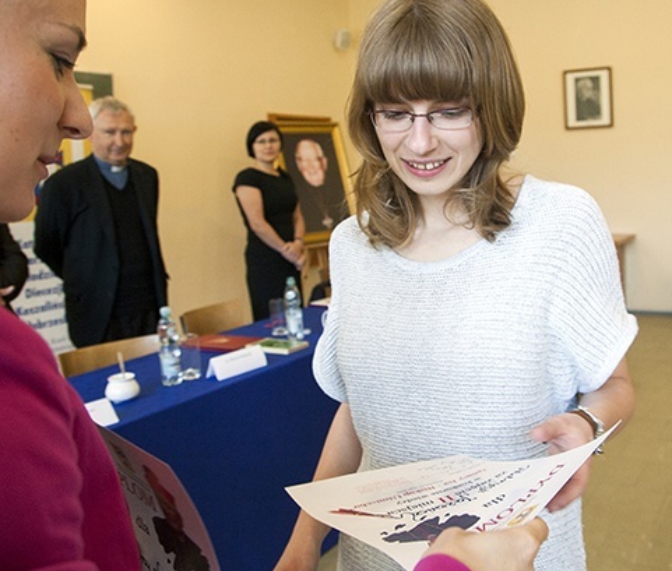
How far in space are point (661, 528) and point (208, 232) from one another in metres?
3.77

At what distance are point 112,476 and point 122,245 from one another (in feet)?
10.0

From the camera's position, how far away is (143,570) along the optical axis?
2.29ft

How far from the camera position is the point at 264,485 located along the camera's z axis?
98.0 inches

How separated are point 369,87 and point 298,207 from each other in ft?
14.7

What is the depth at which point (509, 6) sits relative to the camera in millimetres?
6480

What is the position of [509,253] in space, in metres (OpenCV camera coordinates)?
(0.25, -0.05, 1.03)

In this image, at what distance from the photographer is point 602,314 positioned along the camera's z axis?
1014mm

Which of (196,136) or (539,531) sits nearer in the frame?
(539,531)

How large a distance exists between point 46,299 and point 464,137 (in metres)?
3.84

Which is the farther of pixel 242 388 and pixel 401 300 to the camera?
pixel 242 388

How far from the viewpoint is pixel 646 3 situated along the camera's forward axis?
19.4 feet

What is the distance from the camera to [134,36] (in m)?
4.83

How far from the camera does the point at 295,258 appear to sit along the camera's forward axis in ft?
15.7

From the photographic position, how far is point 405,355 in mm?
1068

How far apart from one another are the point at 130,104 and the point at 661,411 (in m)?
3.87

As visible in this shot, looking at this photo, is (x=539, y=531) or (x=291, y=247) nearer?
(x=539, y=531)

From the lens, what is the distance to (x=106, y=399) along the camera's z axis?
2181mm

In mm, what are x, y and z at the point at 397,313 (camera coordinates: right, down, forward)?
(94, 43, 1091)

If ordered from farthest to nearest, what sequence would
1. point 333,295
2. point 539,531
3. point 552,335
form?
point 333,295, point 552,335, point 539,531

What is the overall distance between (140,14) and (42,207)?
2.12 metres

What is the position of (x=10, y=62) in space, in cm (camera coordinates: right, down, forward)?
(-22, -15, 48)

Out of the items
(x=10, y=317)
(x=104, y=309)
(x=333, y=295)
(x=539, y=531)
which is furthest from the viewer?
(x=104, y=309)
